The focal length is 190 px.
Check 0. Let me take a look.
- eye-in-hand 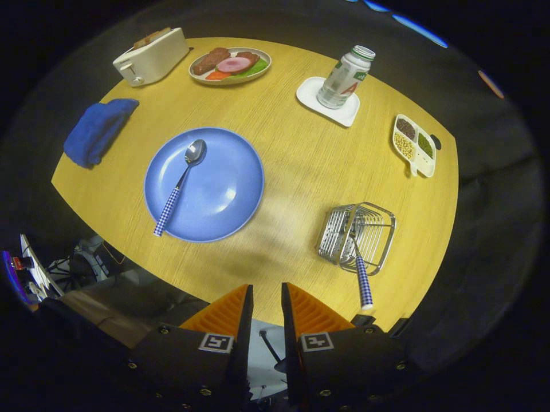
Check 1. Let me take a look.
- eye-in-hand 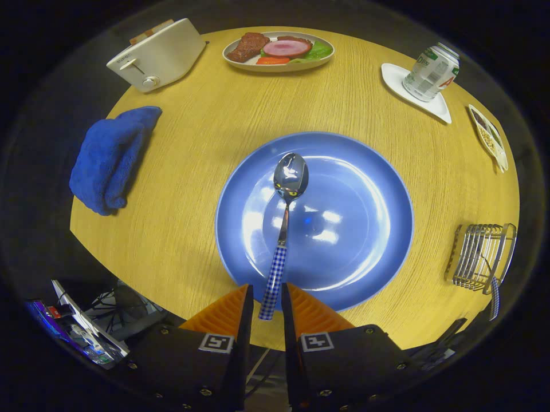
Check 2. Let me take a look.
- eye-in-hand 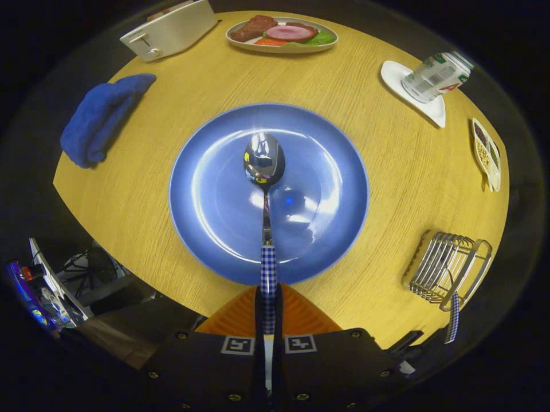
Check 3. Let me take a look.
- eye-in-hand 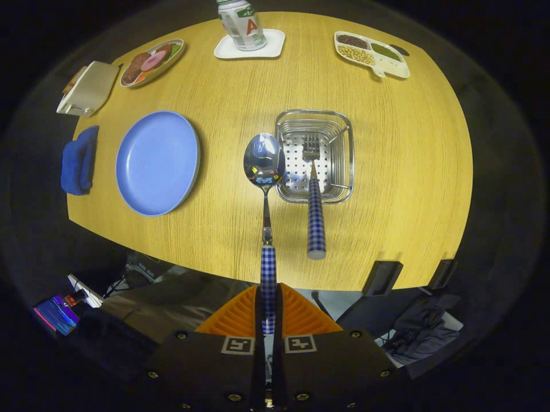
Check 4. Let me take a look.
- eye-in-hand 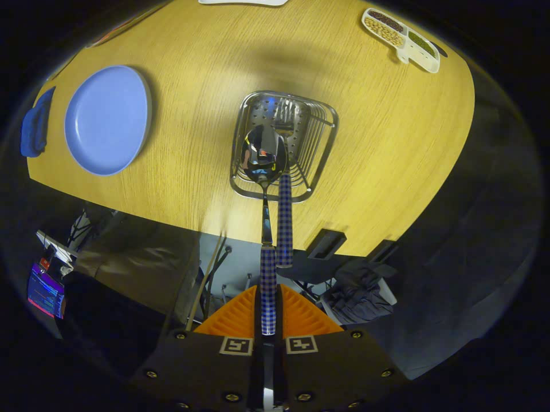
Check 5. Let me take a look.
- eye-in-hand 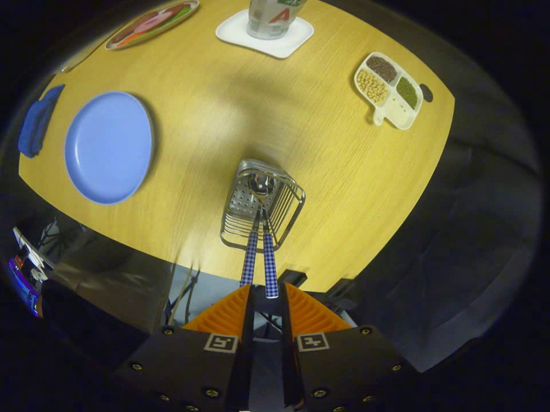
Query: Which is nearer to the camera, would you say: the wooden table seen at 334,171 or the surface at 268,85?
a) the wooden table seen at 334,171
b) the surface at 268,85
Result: b
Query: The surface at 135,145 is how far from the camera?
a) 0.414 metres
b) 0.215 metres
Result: b
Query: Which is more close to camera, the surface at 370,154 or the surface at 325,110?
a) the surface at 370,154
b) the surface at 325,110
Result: b
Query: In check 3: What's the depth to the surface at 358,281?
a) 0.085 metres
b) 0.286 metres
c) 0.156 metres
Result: b
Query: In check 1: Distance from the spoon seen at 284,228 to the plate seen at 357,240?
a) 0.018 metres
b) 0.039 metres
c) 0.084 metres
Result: c
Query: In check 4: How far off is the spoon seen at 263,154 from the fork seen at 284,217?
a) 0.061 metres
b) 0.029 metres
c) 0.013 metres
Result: a
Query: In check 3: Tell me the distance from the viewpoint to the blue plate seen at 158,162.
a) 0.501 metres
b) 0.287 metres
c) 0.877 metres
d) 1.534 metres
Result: b
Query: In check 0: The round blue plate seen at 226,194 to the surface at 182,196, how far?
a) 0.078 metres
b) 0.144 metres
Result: a
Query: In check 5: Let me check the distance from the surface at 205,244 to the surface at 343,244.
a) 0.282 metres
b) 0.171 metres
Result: a
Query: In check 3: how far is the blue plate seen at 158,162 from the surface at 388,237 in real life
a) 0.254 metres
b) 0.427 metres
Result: b
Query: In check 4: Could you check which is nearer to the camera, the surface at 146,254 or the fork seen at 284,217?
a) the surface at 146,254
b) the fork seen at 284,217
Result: b
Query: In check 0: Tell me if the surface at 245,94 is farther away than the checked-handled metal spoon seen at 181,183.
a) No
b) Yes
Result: b
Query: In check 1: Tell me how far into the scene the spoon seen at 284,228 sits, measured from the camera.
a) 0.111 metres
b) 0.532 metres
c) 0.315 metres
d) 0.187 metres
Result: d
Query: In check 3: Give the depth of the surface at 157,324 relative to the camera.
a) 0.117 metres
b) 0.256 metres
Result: b
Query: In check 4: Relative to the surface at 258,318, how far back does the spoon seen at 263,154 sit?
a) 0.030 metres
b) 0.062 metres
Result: b
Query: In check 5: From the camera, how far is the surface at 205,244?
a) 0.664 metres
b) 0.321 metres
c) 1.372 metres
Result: b
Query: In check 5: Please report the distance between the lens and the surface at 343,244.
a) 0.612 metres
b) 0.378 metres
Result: b
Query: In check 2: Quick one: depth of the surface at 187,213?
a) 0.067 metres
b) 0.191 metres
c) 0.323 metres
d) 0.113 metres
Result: b
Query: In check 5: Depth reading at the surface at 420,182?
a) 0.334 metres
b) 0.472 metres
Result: a
